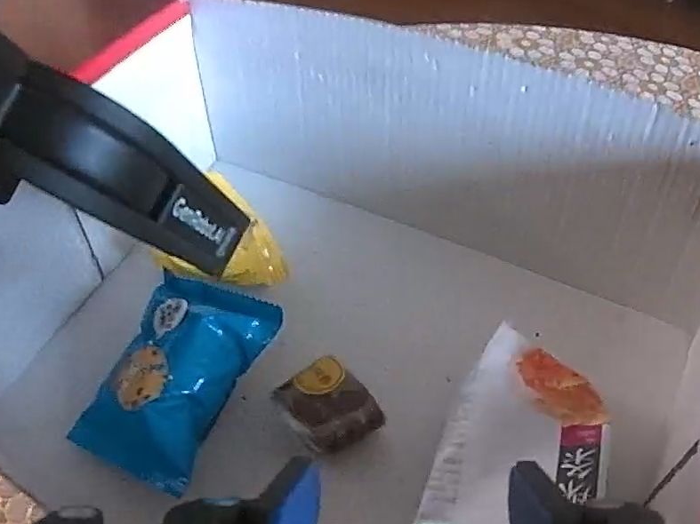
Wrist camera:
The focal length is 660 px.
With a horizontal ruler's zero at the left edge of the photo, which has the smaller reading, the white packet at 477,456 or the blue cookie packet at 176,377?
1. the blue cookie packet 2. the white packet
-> 1.
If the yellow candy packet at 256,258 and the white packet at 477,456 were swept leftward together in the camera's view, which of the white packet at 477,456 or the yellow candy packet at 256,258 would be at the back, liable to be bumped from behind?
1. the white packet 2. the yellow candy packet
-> 1.
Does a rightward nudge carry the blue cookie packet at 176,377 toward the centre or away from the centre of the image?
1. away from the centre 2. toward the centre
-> 2.
